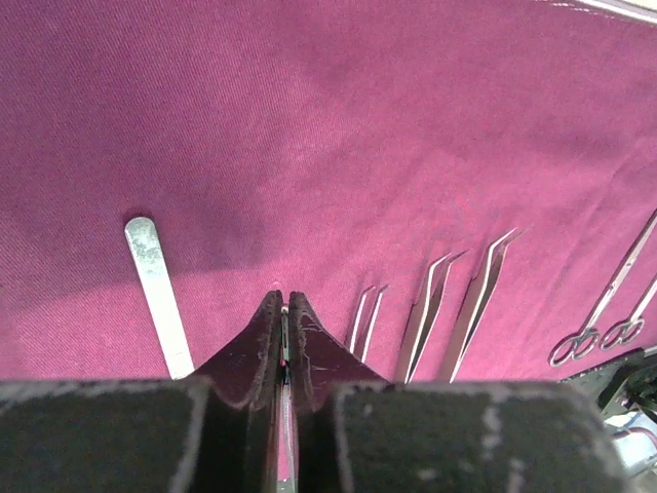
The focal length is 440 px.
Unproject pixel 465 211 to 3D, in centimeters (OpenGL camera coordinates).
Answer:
(6.0, 1.6, -20.2)

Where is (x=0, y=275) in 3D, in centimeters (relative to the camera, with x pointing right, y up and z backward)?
(-9.2, -0.8, -11.5)

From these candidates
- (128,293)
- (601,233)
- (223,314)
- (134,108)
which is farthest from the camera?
(601,233)

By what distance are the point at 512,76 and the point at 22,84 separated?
0.539 feet

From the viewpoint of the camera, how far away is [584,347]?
0.362 metres

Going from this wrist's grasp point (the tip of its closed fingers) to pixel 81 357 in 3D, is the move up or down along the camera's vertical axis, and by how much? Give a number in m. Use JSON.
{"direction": "down", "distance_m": 0.019}

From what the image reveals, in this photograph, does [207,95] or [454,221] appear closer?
[207,95]

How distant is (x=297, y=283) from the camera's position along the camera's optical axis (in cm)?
17.4

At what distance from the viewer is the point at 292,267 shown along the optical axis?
16.8cm

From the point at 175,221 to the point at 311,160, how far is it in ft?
0.162

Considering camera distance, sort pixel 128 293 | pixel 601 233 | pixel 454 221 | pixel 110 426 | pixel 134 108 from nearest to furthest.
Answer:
pixel 110 426 < pixel 134 108 < pixel 128 293 < pixel 454 221 < pixel 601 233

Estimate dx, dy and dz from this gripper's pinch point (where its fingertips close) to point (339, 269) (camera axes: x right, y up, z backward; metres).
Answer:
(0.019, 0.009, -0.033)

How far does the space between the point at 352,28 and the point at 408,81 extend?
29 mm

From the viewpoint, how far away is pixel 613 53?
0.198m

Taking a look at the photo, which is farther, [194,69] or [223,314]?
[223,314]

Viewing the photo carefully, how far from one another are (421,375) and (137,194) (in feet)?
0.639

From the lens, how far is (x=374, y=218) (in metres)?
0.177

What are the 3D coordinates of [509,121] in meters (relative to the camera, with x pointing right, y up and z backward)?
(0.074, 0.051, -0.187)

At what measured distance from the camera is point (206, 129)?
4.93 inches

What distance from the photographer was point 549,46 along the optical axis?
177 millimetres

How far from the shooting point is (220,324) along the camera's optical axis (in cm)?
16.5

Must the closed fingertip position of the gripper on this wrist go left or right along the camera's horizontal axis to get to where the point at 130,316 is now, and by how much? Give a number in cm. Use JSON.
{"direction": "left", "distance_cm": 5.3}

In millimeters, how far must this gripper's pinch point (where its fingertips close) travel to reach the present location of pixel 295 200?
35

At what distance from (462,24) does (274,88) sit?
0.070 m

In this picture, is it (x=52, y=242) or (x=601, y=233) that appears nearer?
(x=52, y=242)

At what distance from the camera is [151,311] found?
0.147 metres

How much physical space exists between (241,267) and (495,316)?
170mm
